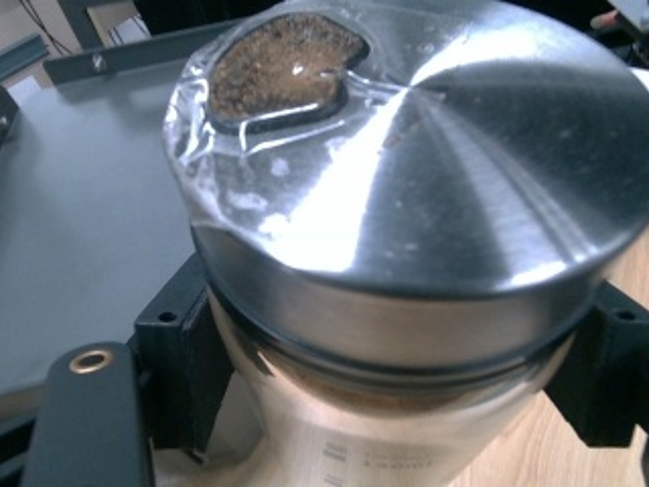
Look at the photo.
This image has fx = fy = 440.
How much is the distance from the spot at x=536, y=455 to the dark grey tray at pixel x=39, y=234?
around 25.5 cm
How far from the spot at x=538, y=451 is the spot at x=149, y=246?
around 20.1 cm
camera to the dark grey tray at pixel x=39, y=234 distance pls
around 21.0 cm
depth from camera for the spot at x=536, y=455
around 20.0 cm
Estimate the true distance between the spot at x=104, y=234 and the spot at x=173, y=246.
around 3.8 cm
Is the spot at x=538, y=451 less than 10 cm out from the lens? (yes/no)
no
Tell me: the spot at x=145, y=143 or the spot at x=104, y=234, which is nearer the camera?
the spot at x=104, y=234
